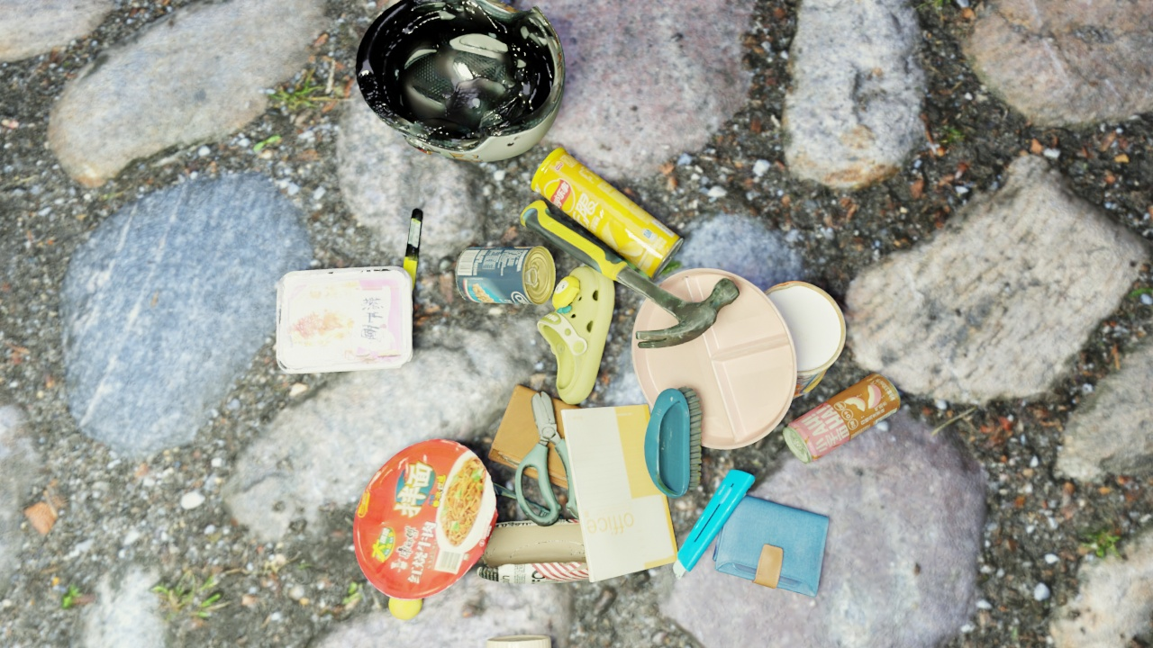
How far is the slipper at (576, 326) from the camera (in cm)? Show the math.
Edge pixels: (593, 268), (559, 398)
True span parallel to the image plane ≈ 17.4 cm
Span in pixels = √((593 − 559)² + (398 − 268)²) = 134 px
Focal length ≈ 830 px
Distance from the camera = focal length × true span ÷ span in pixels = 830 × 17.4 ÷ 134 = 107.8 cm
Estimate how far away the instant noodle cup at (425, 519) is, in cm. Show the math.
Edge pixels: (425, 441), (425, 598)
True span parallel to the image plane ≈ 19.1 cm
Span in pixels = 598 − 441 = 157 px
Distance from the camera = focal length × true span ÷ span in pixels = 830 × 19.1 ÷ 157 = 101.0 cm
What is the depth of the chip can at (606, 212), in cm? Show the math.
Edge pixels: (540, 162), (670, 259)
True span parallel to the image plane ≈ 22.0 cm
Span in pixels = √((670 − 540)² + (259 − 162)²) = 162 px
Distance from the camera = focal length × true span ÷ span in pixels = 830 × 22.0 ÷ 162 = 112.7 cm
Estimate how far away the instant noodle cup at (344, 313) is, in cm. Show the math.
Edge pixels: (275, 319), (412, 319)
True span parallel to the image plane ≈ 18.0 cm
Span in pixels = 412 − 275 = 137 px
Distance from the camera = focal length × true span ÷ span in pixels = 830 × 18.0 ÷ 137 = 109.1 cm
